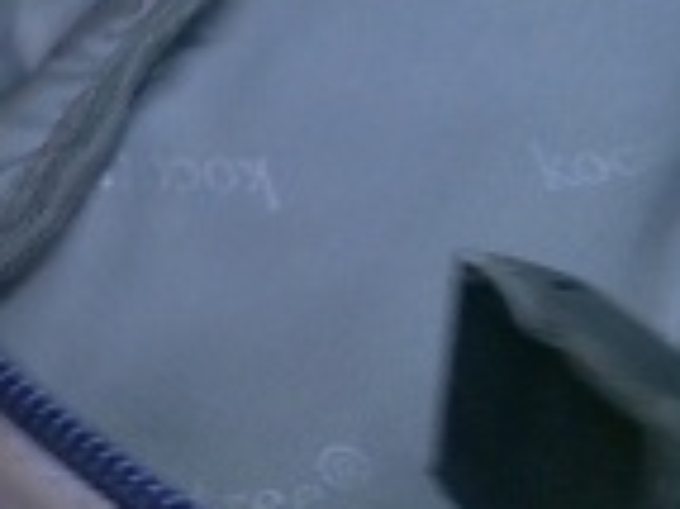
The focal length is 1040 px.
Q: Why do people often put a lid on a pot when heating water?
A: A lid keeps the heat in, so the water boils sooner.
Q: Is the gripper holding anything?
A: No object can be seen held in the gripper.
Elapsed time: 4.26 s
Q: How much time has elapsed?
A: The elapsed time is 4.26 s.
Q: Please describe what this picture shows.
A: It is a blurry close-up of greyish-blue fabric with faint pale lettering, a blue zipper at the lower left, a grey fold or seam at the upper left and a dark angular shape at the lower right.
Q: Hey, which is nearer the camera, the open case located at (515, 64) or the spot at (301, 302)?
A: The spot at (301, 302).
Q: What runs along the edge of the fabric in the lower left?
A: A blue zipper
